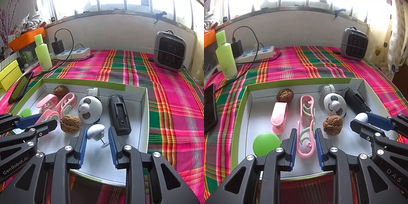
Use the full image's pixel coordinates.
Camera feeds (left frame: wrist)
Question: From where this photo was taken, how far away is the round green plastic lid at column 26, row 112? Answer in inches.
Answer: Approximately 5.3 in.

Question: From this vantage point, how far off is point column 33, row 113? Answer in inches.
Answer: I'd estimate 6.8 in.

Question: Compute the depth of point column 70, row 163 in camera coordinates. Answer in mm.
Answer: It's roughly 61 mm from the lens.

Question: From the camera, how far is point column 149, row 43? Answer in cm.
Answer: I'd say 40.5 cm.

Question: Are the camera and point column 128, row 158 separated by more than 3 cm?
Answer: Yes

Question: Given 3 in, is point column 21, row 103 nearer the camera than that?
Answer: No

